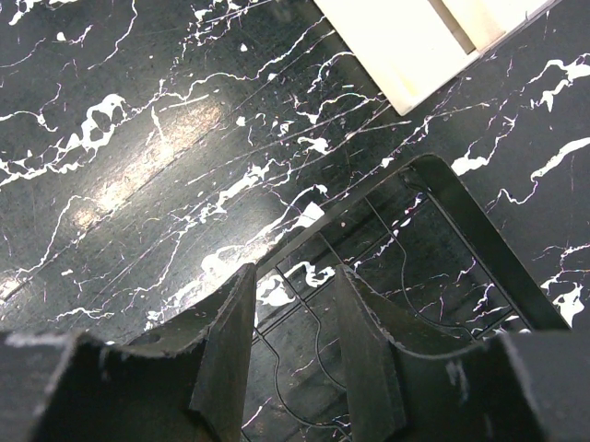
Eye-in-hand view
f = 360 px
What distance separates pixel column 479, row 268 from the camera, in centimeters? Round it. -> 25 centimeters.
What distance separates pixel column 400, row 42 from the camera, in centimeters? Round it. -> 23 centimeters.
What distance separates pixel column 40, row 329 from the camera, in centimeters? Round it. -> 26 centimeters.
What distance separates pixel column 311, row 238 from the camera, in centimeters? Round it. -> 25 centimeters.
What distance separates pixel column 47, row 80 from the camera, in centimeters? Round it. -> 25 centimeters.
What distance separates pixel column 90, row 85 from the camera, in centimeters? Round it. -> 25 centimeters.
